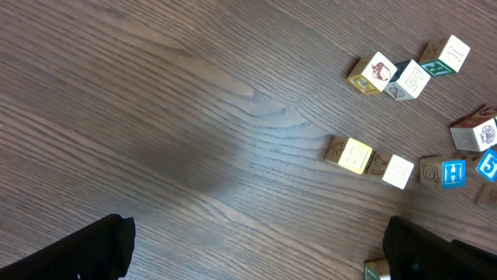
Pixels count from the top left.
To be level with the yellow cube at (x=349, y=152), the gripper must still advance 15.8 cm.
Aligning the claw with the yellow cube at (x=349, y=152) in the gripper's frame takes 10.4 cm right and 5.3 cm down.
